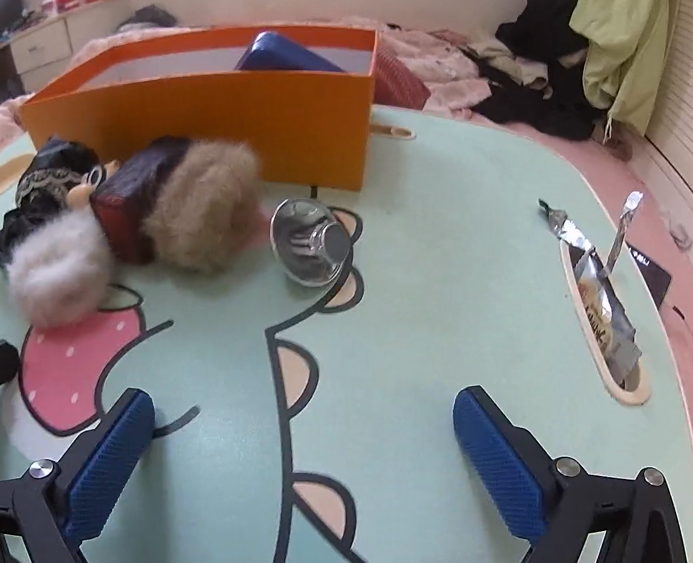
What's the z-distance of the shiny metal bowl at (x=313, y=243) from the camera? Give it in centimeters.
13.9 cm
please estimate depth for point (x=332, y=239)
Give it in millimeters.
144 mm
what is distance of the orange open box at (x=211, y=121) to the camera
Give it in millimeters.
160 mm
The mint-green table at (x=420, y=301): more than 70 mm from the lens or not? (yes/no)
yes
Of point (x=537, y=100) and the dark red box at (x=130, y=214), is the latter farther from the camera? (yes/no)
no
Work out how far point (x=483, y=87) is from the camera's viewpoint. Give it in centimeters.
76.3 cm
